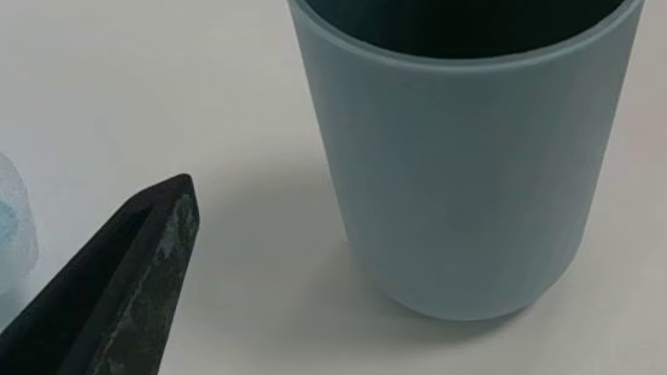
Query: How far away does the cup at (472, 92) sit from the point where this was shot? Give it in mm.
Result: 129
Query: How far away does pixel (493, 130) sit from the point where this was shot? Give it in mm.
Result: 137
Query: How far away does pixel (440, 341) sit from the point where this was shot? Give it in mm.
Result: 208
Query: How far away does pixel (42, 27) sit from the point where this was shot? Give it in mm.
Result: 311
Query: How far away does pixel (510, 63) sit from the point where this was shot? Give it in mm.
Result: 124
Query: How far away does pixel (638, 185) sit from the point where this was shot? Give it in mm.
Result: 230
